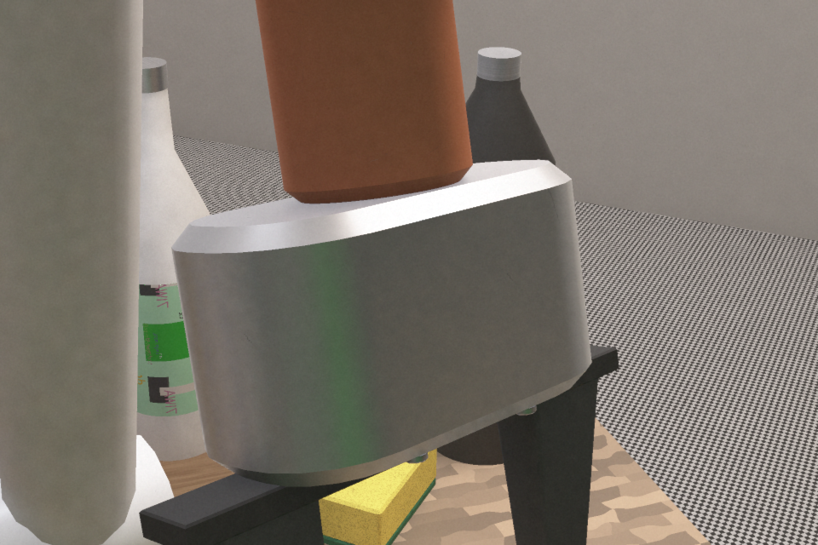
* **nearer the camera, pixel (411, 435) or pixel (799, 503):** Pixel (411, 435)
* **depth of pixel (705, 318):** 2.6 m
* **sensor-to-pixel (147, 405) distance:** 0.9 m
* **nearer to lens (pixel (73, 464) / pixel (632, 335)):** Pixel (73, 464)
